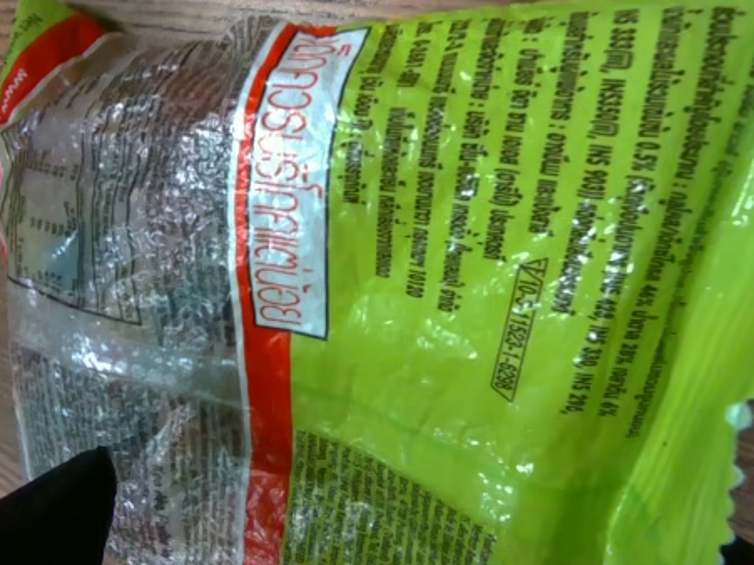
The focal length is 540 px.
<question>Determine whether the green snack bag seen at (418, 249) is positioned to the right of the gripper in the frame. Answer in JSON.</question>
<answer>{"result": true}</answer>
